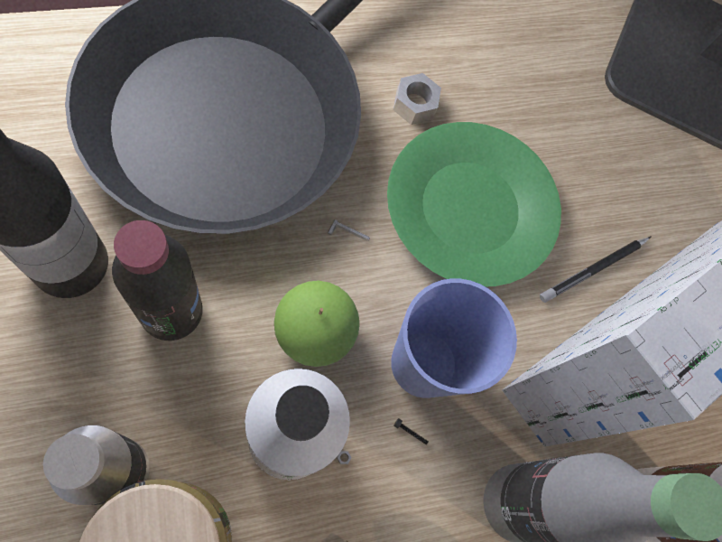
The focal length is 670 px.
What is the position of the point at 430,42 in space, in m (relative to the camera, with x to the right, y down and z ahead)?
(0.069, -0.225, 0.660)

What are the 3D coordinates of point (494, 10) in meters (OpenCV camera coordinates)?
(0.136, -0.266, 0.684)

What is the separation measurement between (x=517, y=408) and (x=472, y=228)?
16.1 cm

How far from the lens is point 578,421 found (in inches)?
18.59

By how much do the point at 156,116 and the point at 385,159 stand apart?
0.206m

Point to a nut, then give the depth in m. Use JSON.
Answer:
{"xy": [419, 88], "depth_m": 0.629}

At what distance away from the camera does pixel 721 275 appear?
0.389 meters

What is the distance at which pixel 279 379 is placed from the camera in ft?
1.373

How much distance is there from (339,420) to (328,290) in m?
0.121

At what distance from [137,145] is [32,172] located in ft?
0.635

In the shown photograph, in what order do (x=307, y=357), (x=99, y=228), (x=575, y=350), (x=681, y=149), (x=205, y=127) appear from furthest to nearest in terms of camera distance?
(x=681, y=149)
(x=205, y=127)
(x=99, y=228)
(x=307, y=357)
(x=575, y=350)

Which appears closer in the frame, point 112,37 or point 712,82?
point 112,37

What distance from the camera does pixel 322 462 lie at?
0.410 metres

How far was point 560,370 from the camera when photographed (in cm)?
45.4

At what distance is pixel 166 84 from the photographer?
0.599 metres

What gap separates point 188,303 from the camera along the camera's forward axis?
47.1cm

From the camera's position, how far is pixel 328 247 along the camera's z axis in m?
0.576

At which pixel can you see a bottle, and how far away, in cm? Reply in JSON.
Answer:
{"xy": [156, 281], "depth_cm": 41.8}

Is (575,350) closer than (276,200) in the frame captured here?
Yes
